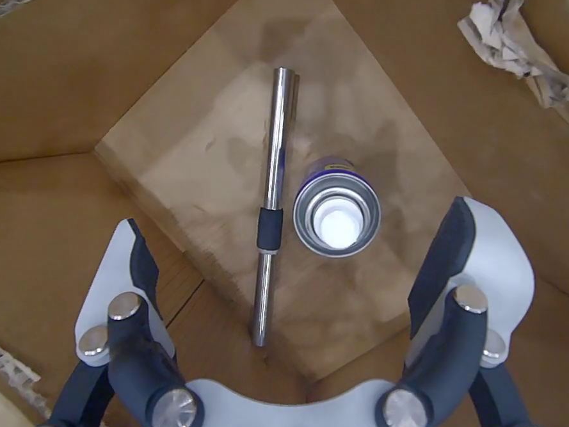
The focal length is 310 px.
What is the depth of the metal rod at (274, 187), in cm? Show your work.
True span ≈ 22.7 cm
Endpoints: (258, 346), (287, 68)
Span in the image = sqrt((287 - 258)^2 + (346 - 68)^2) = 280 px
Distance = focal length * true span / span in the image = 310 * 22.7 / 280 = 25.1 cm
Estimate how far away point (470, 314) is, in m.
0.073
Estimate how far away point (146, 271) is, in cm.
10.3
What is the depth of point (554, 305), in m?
0.188
